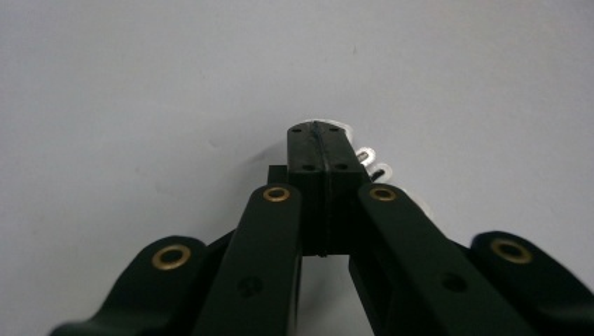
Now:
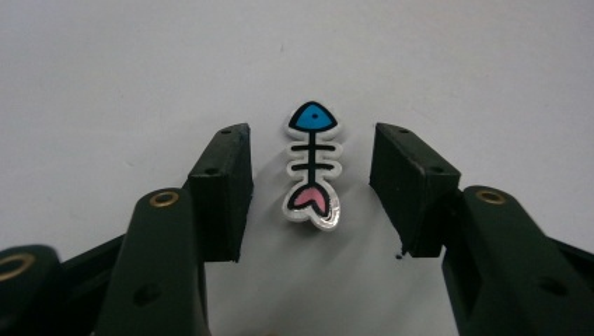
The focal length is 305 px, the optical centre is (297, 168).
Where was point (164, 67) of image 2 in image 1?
[244, 51]
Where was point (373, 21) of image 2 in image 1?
[438, 34]
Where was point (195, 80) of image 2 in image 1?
[274, 67]
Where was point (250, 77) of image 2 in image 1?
[326, 71]
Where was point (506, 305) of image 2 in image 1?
on the gripper
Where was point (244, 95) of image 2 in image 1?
[321, 88]
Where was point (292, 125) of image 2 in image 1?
moved
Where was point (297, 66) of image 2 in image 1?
[370, 67]
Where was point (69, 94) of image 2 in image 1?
[151, 64]
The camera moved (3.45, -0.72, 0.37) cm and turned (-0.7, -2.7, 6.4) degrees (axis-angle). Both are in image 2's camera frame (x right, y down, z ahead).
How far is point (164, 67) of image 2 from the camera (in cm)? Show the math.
Same point in image 1: (244, 51)
Lens distortion: small
Corrected for the turn = (244, 51) rotated by (0.7, 2.7, -6.4) degrees = (246, 54)
Parallax in x = 246 - 164 = 82 px
Pixels from centre = 246 - 297 = -51 px
Depth = (focal length · move right - pixels from centre · move ahead) / parallax = (305 · 3.45 - (-51) · 0.37) / 82 = (1052.25 - (-18.87)) / 82 = 1071.12 / 82 = 13.1 cm
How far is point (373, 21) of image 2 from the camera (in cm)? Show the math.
Same point in image 1: (438, 34)
Lens distortion: small
Corrected for the turn = (438, 34) rotated by (0.7, 2.7, -6.4) degrees = (440, 10)
Parallax in x = 440 - 373 = 67 px
Pixels from centre = 440 - 297 = 143 px
Depth = (focal length · move right - pixels from centre · move ahead) / parallax = (305 · 3.45 - 143 · 0.37) / 67 = (1052.25 - 52.91) / 67 = 999.34 / 67 = 14.9 cm
